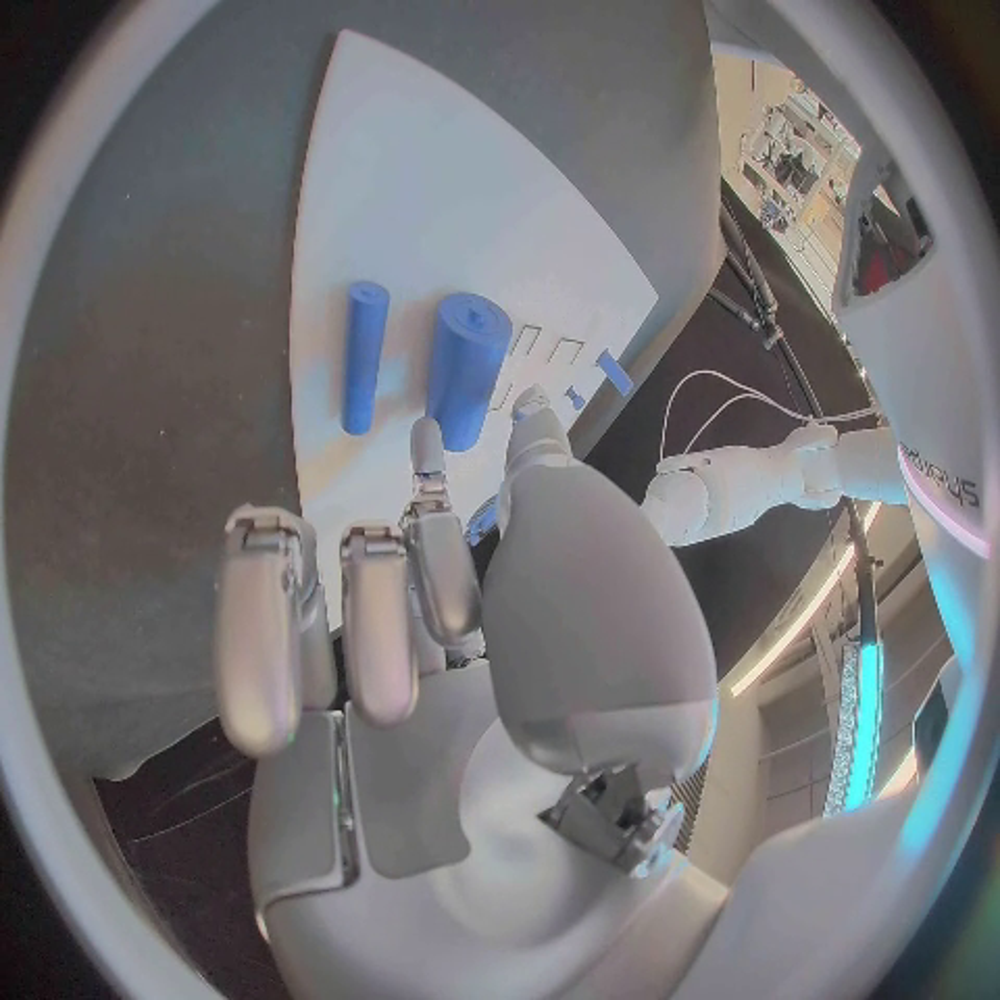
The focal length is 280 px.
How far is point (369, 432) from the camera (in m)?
0.138
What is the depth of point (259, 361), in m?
0.075
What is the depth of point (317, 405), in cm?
10.3
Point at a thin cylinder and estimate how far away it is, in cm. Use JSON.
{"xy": [363, 353], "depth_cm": 8.6}
